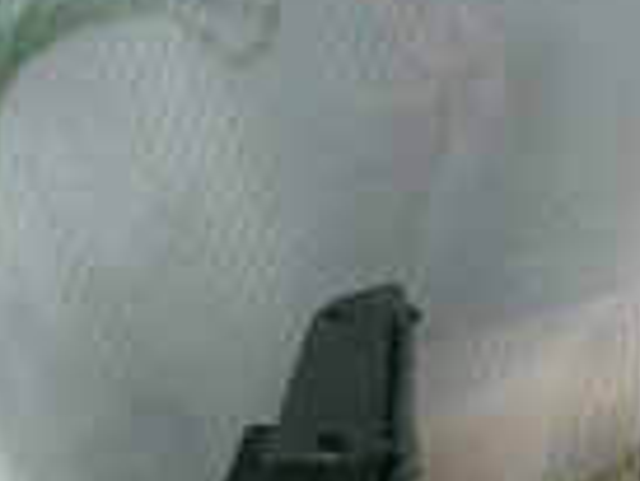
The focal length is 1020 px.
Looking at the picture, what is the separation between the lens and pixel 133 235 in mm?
159

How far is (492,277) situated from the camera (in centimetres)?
14.4

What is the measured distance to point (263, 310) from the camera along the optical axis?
15.3 cm

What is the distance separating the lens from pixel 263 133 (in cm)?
15.8

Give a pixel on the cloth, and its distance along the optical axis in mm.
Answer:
(161,142), 161 mm
